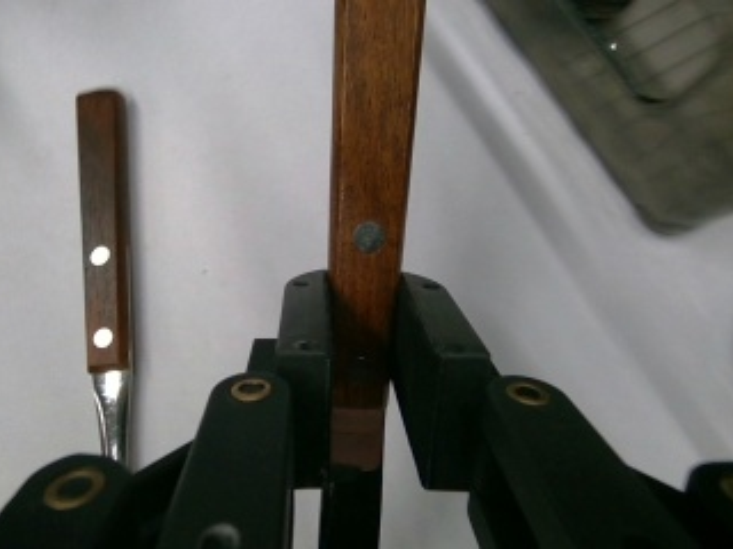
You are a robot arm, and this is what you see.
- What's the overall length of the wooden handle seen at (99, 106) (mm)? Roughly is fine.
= 95
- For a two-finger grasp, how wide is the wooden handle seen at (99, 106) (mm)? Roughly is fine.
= 14
